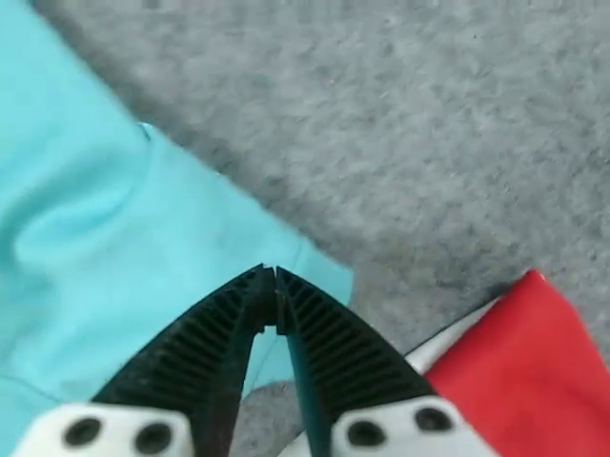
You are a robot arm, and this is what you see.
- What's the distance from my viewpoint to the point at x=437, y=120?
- 6.7in.
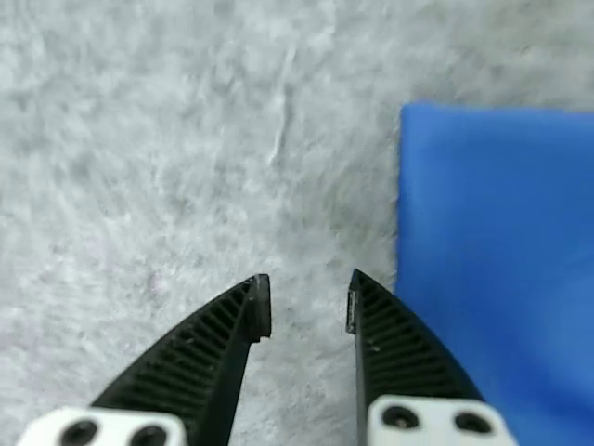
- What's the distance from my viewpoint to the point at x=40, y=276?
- 5.8in.
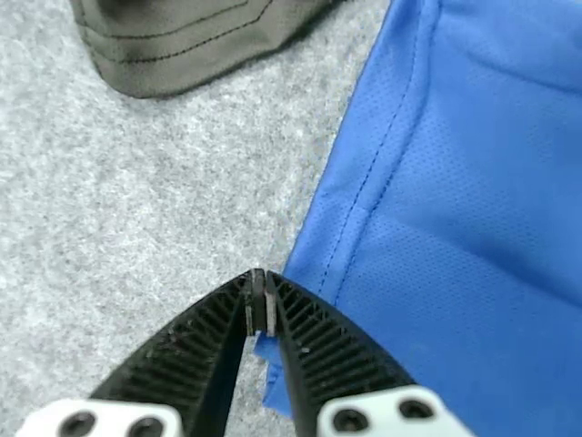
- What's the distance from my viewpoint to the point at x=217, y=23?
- 5.0in.
